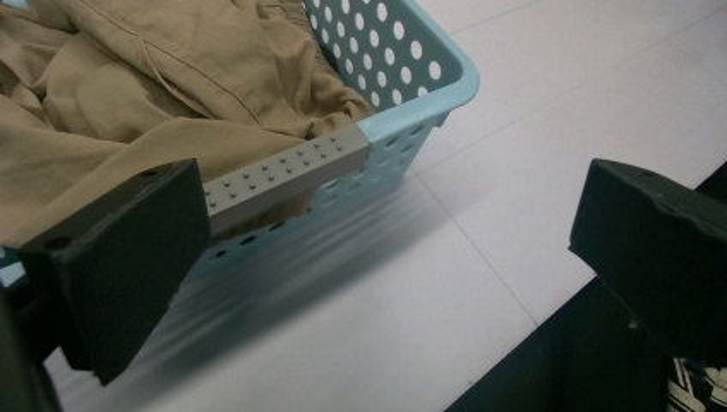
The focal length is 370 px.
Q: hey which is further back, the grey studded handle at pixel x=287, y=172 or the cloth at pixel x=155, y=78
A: the cloth
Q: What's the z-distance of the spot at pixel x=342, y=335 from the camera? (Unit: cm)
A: around 17.5 cm
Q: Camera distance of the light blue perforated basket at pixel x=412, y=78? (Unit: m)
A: around 0.187 m
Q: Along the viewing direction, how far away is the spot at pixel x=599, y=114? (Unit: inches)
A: around 11.0 in
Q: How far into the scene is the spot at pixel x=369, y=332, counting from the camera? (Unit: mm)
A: around 178 mm
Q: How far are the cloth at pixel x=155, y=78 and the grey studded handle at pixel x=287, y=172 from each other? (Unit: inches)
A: around 2.9 in
